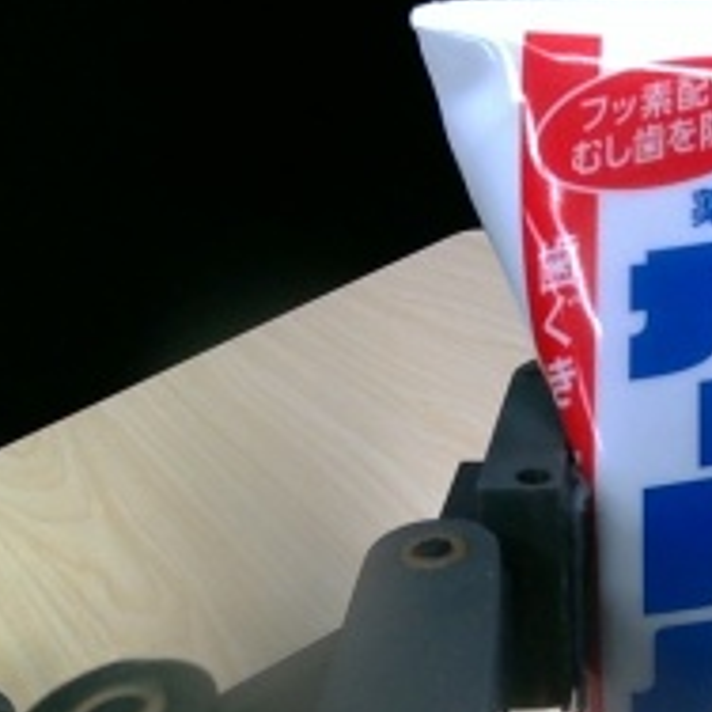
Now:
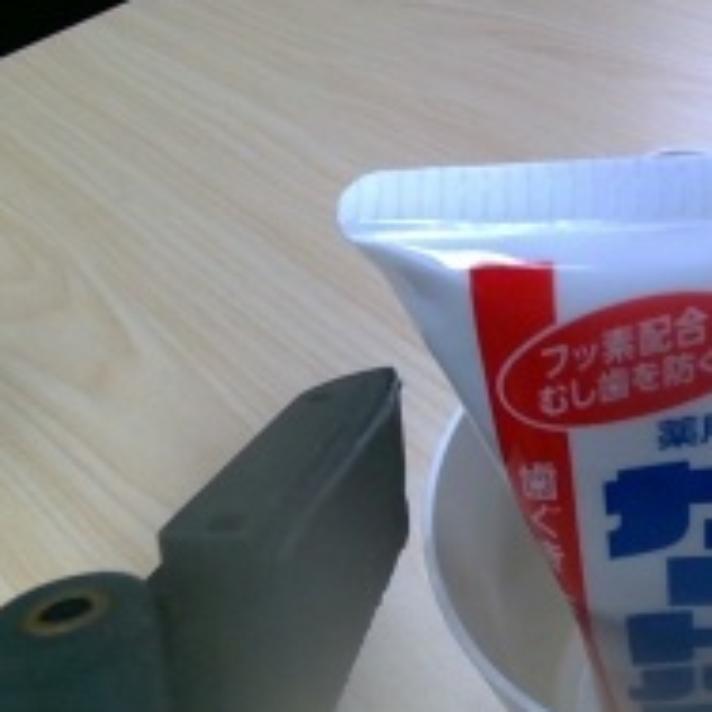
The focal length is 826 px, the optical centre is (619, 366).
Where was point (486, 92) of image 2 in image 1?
hidden
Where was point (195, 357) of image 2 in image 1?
hidden
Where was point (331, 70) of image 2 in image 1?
[428, 407]
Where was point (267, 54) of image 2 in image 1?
[373, 388]
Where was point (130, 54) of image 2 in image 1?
[257, 381]
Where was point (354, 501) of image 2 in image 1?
on the gripper
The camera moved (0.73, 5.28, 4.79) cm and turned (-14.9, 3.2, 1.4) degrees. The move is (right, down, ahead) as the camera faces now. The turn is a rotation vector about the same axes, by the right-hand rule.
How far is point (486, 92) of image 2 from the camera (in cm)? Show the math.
In image 1: hidden, so can't triangulate
Estimated depth ≈ 38.1 cm
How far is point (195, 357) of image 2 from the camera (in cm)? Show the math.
In image 1: hidden, so can't triangulate
Estimated depth ≈ 28.3 cm
